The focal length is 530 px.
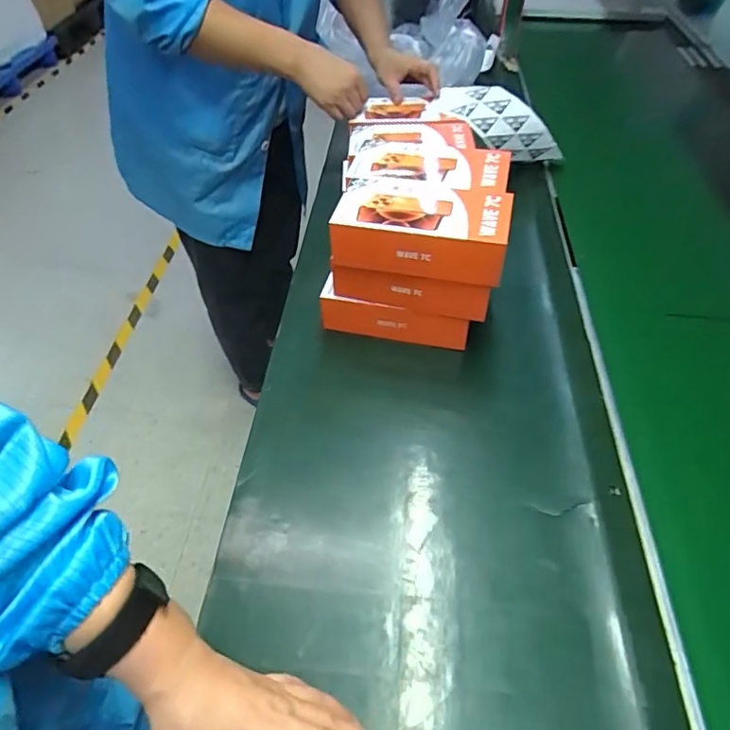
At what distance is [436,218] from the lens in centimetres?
54.2

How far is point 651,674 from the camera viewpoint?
1.367ft

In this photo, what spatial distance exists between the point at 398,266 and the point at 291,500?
268 millimetres

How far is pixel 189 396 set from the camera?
155.3cm

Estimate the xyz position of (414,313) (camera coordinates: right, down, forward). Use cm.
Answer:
(5.9, -6.1, 62.6)

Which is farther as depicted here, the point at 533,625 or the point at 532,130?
the point at 532,130

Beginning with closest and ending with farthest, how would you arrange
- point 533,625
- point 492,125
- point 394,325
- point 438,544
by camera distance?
1. point 533,625
2. point 438,544
3. point 394,325
4. point 492,125

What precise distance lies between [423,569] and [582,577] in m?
0.141

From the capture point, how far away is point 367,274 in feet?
1.955

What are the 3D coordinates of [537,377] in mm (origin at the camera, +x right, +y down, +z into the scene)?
(199, 15, 608)

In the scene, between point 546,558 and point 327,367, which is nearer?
point 546,558

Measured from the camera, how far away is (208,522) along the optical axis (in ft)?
4.274

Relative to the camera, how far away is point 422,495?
0.520m

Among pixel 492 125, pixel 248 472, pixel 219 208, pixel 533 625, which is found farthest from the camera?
pixel 219 208

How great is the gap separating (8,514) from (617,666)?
17.45 inches

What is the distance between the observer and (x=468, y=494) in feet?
1.723

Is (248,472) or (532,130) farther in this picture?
(532,130)

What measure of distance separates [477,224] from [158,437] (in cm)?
122.9

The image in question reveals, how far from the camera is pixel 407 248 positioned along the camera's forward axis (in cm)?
54.7

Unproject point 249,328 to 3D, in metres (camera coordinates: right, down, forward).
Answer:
(-0.282, -0.089, 1.284)

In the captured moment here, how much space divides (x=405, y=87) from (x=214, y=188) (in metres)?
0.406

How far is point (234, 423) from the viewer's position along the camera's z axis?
1468 millimetres

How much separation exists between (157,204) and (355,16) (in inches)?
21.90
